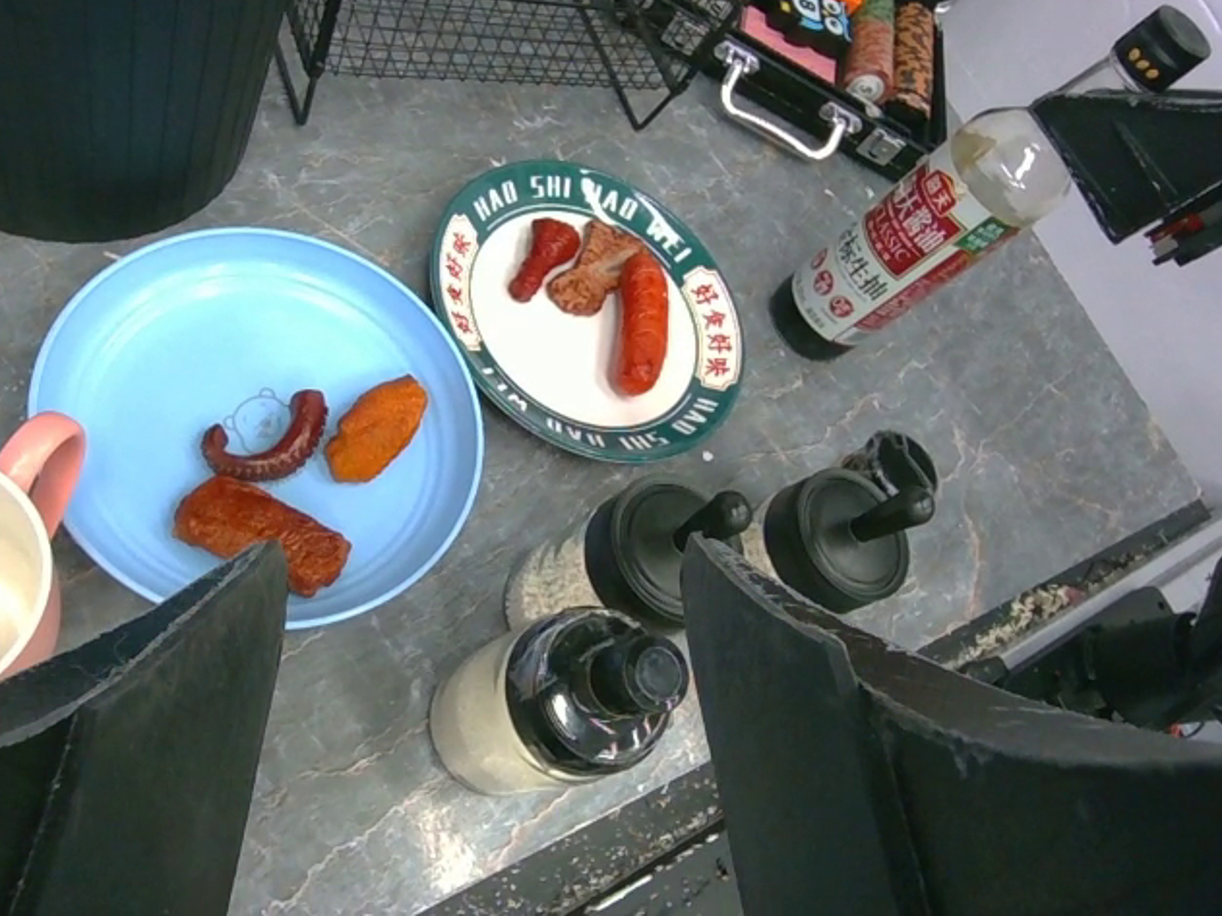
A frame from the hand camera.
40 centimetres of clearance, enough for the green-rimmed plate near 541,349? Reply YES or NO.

YES.

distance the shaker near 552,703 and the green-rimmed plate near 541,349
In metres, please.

0.239 metres.

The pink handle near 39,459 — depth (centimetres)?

27.5 centimetres.

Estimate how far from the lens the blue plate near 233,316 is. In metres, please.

0.410 metres.

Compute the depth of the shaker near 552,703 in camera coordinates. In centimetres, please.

28.4 centimetres.

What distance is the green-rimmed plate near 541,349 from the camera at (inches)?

18.7 inches.

